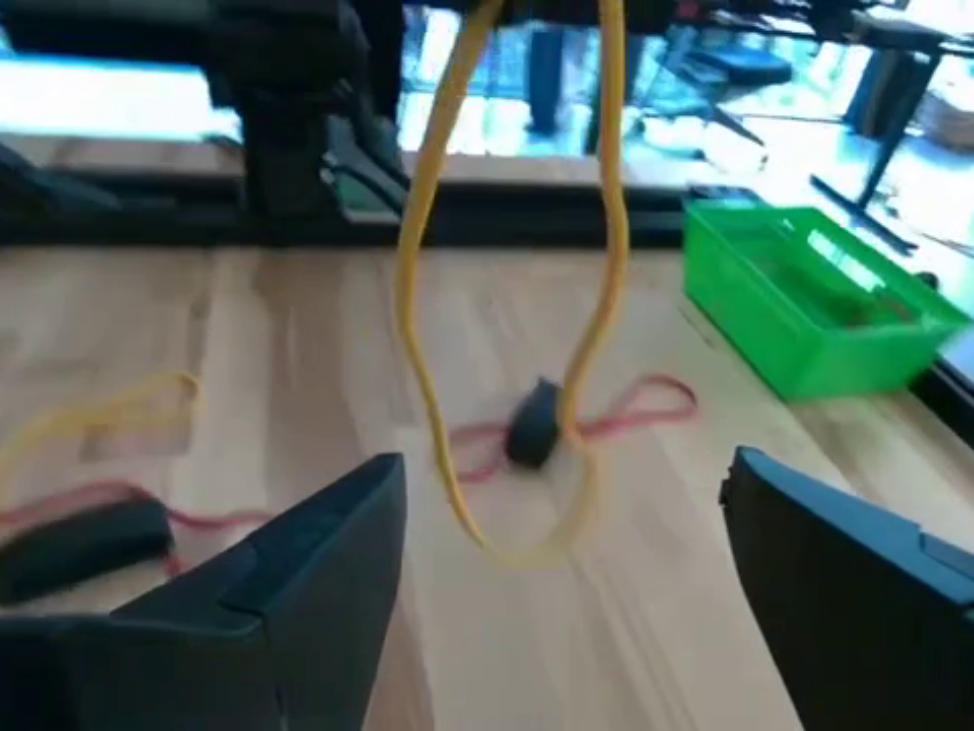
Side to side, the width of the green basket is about 6.4 inches.
